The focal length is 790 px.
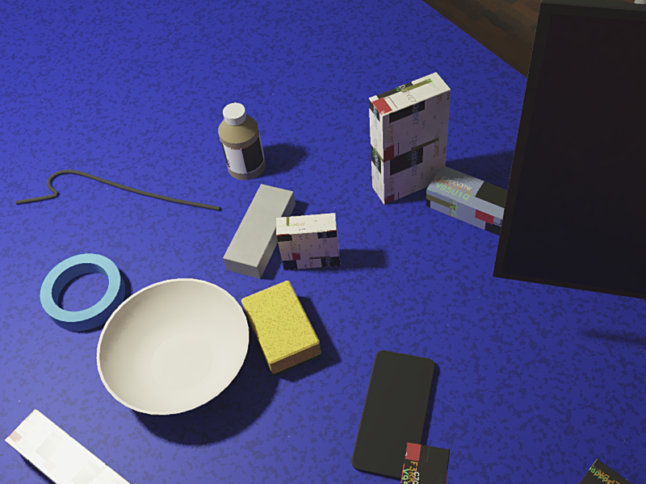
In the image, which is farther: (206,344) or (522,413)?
(206,344)

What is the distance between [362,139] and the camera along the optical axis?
3.885 ft

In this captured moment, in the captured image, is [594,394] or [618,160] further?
[594,394]

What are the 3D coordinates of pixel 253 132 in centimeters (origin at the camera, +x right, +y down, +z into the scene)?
(-9.7, -15.1, 109.6)

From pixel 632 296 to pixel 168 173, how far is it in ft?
2.18

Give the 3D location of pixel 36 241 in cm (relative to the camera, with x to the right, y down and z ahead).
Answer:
(-40.4, -0.1, 111.8)

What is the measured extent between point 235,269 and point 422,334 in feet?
0.86

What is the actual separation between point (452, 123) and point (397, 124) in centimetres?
22.4

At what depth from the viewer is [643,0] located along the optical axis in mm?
1708

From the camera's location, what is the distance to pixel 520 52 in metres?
2.21

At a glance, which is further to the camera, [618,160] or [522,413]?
[522,413]

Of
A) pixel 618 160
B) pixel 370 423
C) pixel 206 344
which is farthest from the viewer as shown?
pixel 206 344

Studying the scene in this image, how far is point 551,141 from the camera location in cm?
70.7

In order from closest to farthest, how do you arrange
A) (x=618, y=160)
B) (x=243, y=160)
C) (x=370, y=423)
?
(x=618, y=160)
(x=370, y=423)
(x=243, y=160)

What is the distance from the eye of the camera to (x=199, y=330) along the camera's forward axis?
1.01m

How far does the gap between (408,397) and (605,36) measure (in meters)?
0.48

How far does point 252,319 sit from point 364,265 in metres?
0.17

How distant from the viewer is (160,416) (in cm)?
94.7

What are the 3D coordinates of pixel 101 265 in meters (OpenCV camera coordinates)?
(-0.295, 0.032, 1.054)

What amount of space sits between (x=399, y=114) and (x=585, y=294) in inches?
12.87

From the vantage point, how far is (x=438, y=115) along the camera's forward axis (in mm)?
1012

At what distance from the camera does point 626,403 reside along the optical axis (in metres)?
0.91

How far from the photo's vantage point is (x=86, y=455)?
881mm
